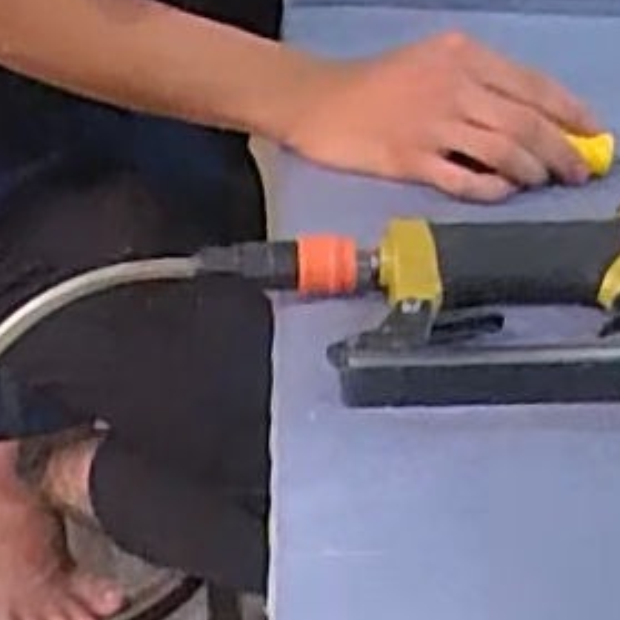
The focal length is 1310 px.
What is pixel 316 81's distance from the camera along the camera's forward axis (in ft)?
2.372

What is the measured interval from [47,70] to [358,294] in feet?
0.724

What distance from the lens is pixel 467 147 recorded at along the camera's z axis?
2.270 ft

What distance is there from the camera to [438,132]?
2.267 feet

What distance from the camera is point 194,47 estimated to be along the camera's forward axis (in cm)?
71.2

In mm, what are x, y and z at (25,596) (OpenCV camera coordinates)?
(-254, 255, 1173)

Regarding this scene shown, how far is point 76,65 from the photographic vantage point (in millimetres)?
700

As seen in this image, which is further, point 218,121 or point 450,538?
point 218,121

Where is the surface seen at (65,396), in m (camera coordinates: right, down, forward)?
(-0.164, 0.058, 0.877)

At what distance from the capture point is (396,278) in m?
0.615

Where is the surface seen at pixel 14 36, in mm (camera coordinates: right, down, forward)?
(-156, -144, 686)

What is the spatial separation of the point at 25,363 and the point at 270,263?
28.7cm

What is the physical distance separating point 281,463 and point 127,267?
0.135 m

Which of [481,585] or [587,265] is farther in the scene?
[587,265]

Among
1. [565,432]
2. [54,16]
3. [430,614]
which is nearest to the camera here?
[430,614]

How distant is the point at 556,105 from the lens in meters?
0.714

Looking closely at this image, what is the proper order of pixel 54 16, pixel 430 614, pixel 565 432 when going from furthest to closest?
pixel 54 16 > pixel 565 432 > pixel 430 614

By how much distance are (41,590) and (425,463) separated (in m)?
0.710

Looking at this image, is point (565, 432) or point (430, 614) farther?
point (565, 432)

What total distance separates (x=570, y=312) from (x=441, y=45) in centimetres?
18.2

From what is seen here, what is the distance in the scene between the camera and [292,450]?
0.557 metres

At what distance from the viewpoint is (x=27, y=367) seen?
2.803 feet

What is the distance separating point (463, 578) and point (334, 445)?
0.092 m
